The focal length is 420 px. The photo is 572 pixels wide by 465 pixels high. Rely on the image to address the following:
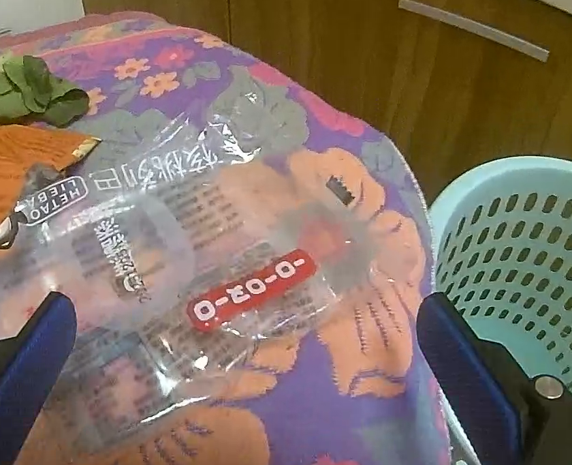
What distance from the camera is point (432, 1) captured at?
31.8cm

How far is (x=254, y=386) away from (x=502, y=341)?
39.6cm

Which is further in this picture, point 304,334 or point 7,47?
point 7,47

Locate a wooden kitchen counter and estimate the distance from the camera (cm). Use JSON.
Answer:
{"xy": [388, 26], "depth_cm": 36.2}

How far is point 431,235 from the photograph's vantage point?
0.634ft

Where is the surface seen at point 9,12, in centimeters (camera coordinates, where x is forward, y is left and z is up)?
(53.3, 47.5, 36.9)

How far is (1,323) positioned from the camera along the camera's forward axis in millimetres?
134

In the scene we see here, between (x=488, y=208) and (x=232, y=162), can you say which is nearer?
(x=232, y=162)

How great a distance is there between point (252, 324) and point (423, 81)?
335mm

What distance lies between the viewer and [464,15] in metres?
0.307

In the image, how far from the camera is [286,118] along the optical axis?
0.702 ft

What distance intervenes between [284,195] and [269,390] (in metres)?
0.084

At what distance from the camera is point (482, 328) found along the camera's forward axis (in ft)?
1.385

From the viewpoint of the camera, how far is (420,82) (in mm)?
382

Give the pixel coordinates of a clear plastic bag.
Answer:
(183,260)

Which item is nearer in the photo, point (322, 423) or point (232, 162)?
point (322, 423)

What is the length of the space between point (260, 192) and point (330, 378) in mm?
86

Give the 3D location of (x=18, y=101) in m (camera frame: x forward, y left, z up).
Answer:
(0.200, 0.155, 0.073)

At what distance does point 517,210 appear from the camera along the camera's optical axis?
12.36 inches
